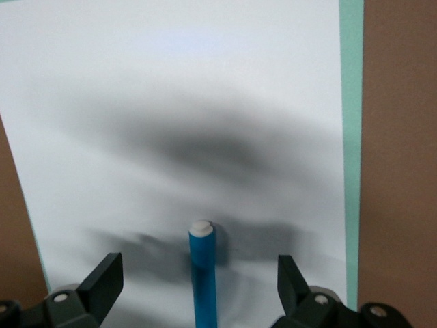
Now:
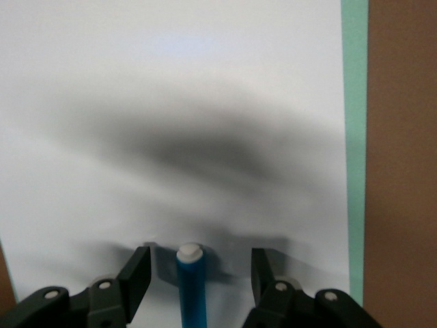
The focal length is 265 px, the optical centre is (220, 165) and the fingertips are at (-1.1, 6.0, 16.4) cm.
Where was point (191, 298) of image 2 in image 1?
[202, 272]
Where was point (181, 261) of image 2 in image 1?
[194, 235]
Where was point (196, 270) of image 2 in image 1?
[207, 244]
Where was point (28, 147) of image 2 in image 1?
[46, 140]
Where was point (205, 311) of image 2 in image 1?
[215, 286]
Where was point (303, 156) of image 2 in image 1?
[301, 154]
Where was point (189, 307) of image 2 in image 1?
[200, 282]
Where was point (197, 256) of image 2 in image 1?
[208, 231]
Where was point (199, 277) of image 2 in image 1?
[210, 252]
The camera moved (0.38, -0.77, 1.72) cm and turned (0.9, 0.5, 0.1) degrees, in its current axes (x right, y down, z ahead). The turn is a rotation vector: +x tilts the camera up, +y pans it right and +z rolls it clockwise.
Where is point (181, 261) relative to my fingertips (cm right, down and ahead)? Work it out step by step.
Same point in image 1: (194, 235)
Lens distortion: small
Corrected for the turn = (194, 235) rotated by (-0.9, -0.5, -0.1) degrees = (192, 240)
Parallax in y = 240 − 261 = -21 px
Pixels from centre = 240 − 165 = 75 px
Depth = (focal length × move down − pixels from centre × move ahead) ÷ parallax = (265 × (-0.77) − 75 × 1.72) ÷ (-21) = (-204.05 − 129) ÷ (-21) = -333.05 ÷ (-21) = 15.9 cm
Right of the camera = (x − centre x) × depth ÷ focal length = (181 − 220) × 15.9 ÷ 265 = -2.3 cm
Down from the camera = (y − centre y) × depth ÷ focal length = (261 − 165) × 15.9 ÷ 265 = 5.8 cm
Offset = (right, down, depth) − fingertips = (-2.3, 5.8, 15.9) − (-1.1, 6.0, 16.4) = (-1.2, -0.2, -0.5) cm
Is that point where the fingertips would close? yes
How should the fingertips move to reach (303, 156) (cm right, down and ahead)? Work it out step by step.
Same point in image 1: (301, 154)
Lens distortion: small
Corrected for the turn = (301, 154) rotated by (-0.9, -0.5, -0.1) degrees = (298, 158)
Parallax in x = 298 − 303 = -5 px, too small to triangulate
Depth by eye ≈ 14.8 cm
Right of the camera = (x − centre x) × depth ÷ focal length = (303 − 220) × 14.8 ÷ 265 = 4.6 cm
Down from the camera = (y − centre y) × depth ÷ focal length = (156 − 165) × 14.8 ÷ 265 = -0.5 cm
Offset = (right, down, depth) − fingertips = (4.6, -0.5, 14.8) − (-1.1, 6.0, 16.4) = (5.7, -6.5, -1.6) cm
Is that point where the fingertips would close? no
